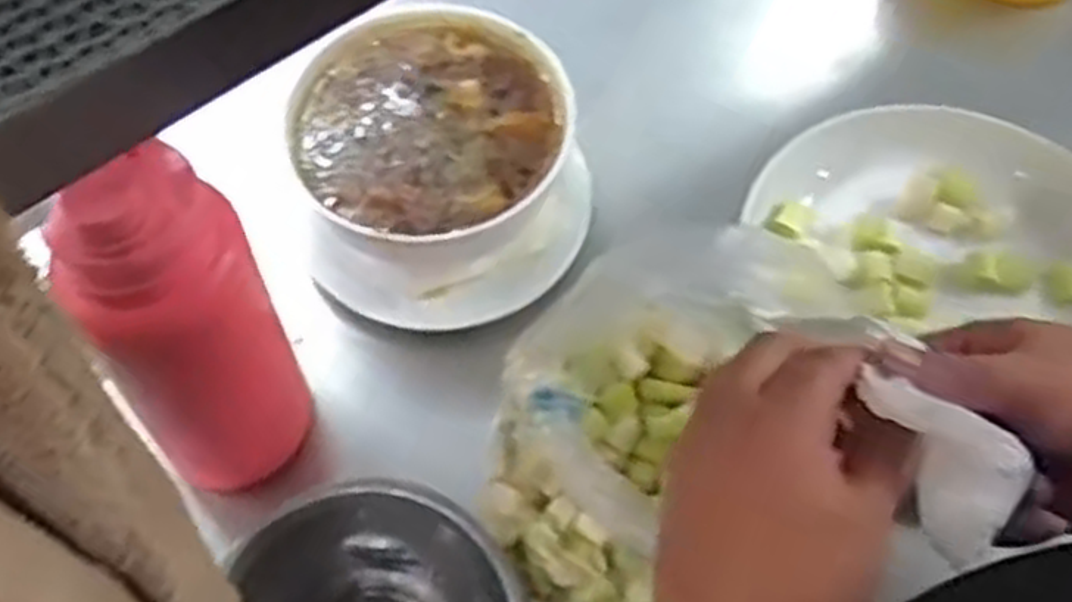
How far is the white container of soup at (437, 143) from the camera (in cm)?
67.2
